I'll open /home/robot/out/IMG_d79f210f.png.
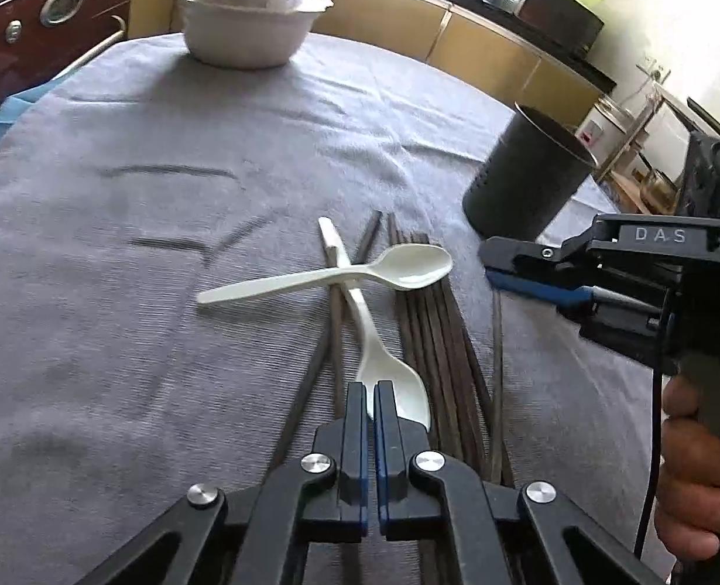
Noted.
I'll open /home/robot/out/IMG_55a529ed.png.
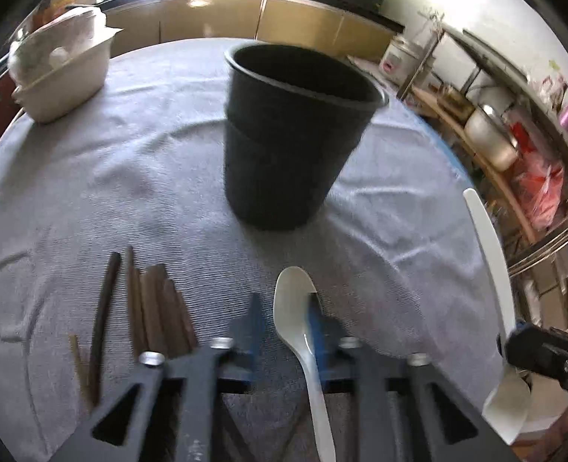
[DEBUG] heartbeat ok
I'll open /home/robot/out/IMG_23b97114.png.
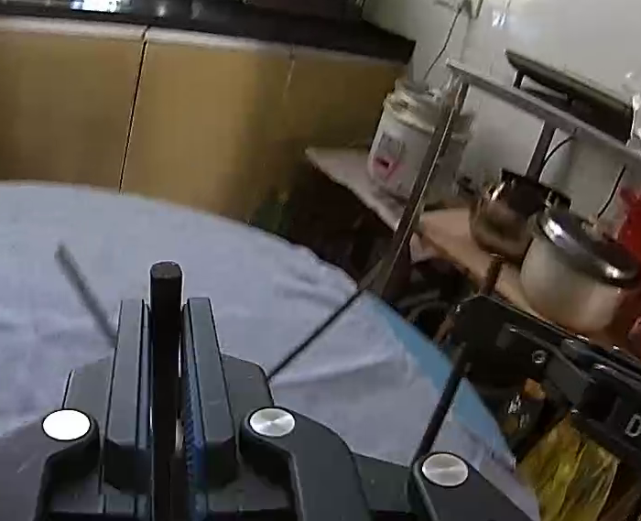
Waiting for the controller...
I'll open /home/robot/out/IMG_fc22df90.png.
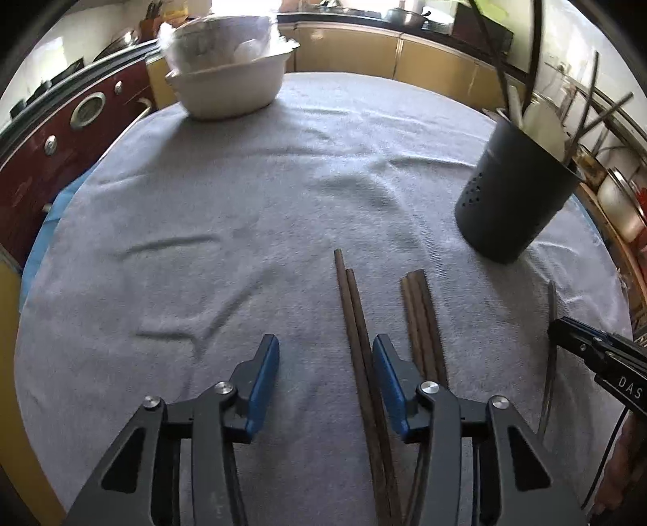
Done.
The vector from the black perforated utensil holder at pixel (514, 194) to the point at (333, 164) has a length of 6.1 inches.
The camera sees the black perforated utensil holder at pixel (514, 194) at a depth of 4.7 inches.
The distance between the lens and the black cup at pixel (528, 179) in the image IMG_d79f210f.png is 9.1 inches.
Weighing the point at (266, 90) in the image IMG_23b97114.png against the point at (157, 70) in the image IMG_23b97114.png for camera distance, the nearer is the point at (157, 70) in the image IMG_23b97114.png.
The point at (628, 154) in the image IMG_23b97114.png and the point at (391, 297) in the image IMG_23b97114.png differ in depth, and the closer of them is the point at (628, 154) in the image IMG_23b97114.png.
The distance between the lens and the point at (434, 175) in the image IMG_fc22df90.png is 8.5 inches.
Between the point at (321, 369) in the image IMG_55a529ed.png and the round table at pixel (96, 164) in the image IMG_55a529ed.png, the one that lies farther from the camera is the round table at pixel (96, 164) in the image IMG_55a529ed.png.
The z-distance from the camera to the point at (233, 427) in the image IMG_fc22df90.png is 2.4 inches.
